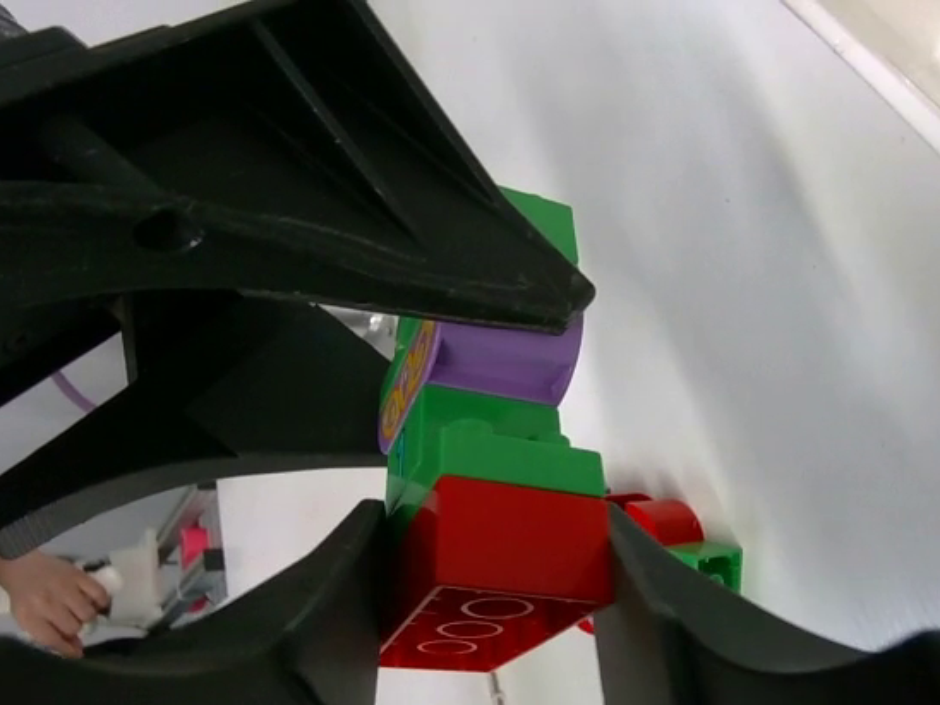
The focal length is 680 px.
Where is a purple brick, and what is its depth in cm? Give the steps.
Position in the image: (488, 361)
Endpoints: (442, 341), (575, 364)
Apparent size = √((575 - 442)² + (364 - 341)²) = 135 px
Actual size ≈ 2.9 cm
Distance from the camera = focal length · actual size / apparent size = 680 · 2.9 / 135 = 14.6 cm
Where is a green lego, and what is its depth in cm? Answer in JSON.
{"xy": [458, 433], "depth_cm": 11.9}
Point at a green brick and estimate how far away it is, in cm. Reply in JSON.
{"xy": [717, 561], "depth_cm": 27.4}
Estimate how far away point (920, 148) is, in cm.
22.9
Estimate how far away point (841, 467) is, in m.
0.249
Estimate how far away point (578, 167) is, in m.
0.363
